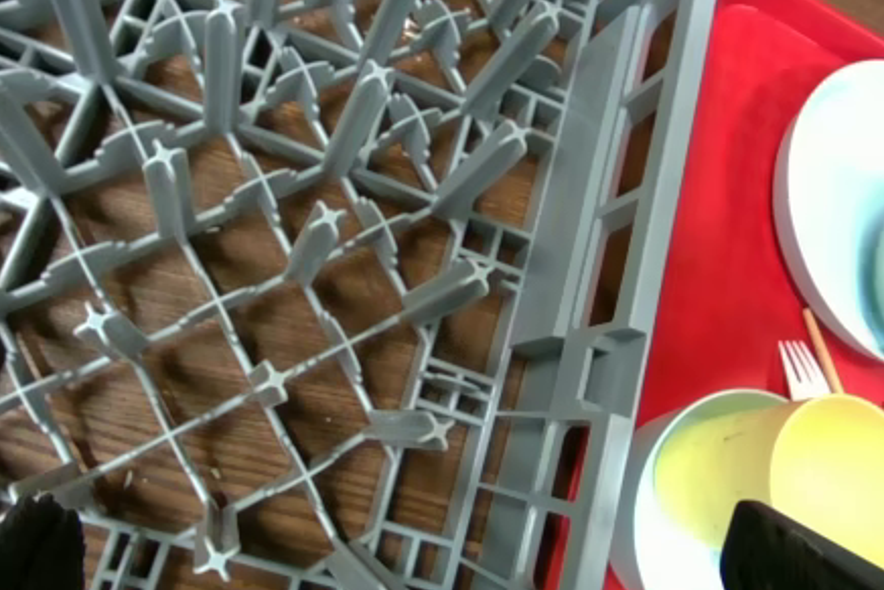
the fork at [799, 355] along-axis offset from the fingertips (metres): 0.23
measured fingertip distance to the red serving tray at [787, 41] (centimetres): 42
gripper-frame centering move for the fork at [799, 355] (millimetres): right 214; down 107
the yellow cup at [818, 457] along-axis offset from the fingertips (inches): 5
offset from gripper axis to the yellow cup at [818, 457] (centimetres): right 16; down 9
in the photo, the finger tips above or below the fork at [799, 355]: below
